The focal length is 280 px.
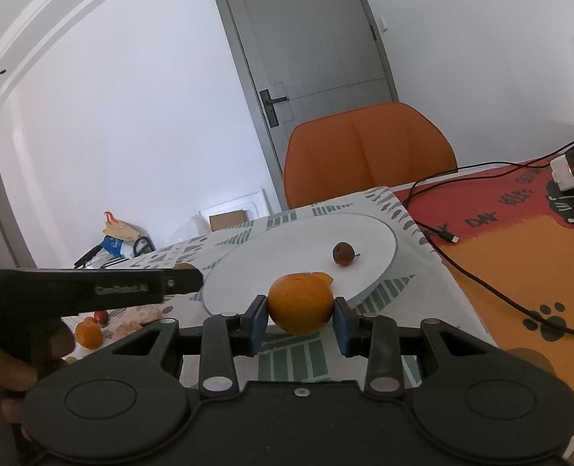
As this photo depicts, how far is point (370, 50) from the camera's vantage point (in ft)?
4.635

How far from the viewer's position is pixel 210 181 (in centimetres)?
177.9

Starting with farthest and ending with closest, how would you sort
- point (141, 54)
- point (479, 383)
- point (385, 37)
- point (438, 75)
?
point (141, 54) → point (385, 37) → point (438, 75) → point (479, 383)

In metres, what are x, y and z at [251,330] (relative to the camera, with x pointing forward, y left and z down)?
(0.098, 0.013, 0.035)

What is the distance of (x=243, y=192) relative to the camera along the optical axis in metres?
1.796

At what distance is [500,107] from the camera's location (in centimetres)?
63.6

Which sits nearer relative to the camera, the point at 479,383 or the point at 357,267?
the point at 479,383

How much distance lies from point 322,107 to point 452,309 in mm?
1596

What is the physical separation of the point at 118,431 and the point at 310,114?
1726 millimetres

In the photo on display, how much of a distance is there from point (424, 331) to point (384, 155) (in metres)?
0.751

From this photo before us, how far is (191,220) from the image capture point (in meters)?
1.744

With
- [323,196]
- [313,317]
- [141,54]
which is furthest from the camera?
[141,54]

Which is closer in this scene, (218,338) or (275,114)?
(218,338)

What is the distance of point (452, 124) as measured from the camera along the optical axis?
996 millimetres

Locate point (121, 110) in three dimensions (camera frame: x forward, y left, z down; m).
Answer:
(1.610, 1.159, -0.851)

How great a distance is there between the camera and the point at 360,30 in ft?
4.482

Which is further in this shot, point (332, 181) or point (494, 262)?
point (332, 181)

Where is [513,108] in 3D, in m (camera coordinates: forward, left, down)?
(0.575, -0.654, -0.369)

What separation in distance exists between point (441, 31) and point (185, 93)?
1.475 m

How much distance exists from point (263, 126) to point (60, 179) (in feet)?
5.876

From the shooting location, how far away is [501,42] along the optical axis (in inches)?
19.13

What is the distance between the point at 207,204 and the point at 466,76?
5.362 feet

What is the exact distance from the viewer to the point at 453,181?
1.487 ft
